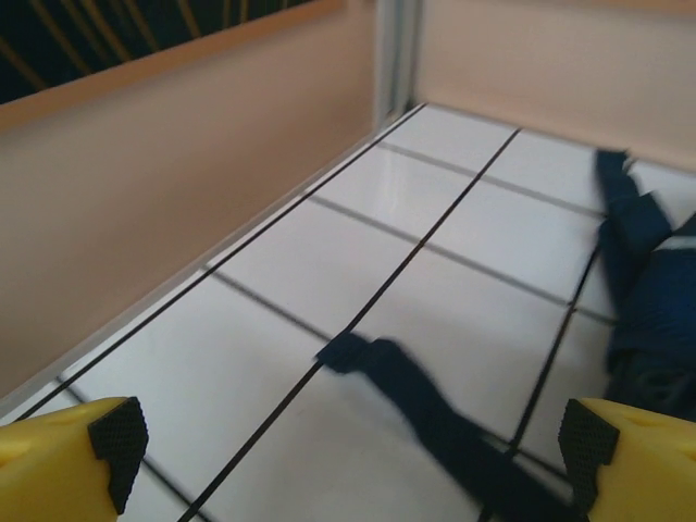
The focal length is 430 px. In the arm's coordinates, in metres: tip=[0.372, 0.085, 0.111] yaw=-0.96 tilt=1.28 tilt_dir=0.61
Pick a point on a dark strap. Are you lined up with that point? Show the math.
Dark strap: pixel (435, 413)
Where the gripper would land, going straight down: below the picture
Offset right in the picture ≈ 0.041 m
Offset up in the picture ≈ 0.055 m
Picture right, in the arm's axes = (cos(yaw), sin(yaw)) = (cos(-0.96), sin(-0.96)) = (0.574, -0.819)
Picture up, in the arm's axes = (-sin(yaw), cos(yaw)) = (0.819, 0.574)
Move = offset right × picture right + offset up × picture up = 0.041 × (0.574, -0.819) + 0.055 × (0.819, 0.574) = (0.069, -0.002) m
Goal = tip + move = (0.372, 0.085) + (0.069, -0.002) = (0.441, 0.083) m
Distance to move = √(0.069² + (-0.002)²) = 0.069 m
Lined up (within 0.02 m)? 0.069 ≥ 0.02, so no
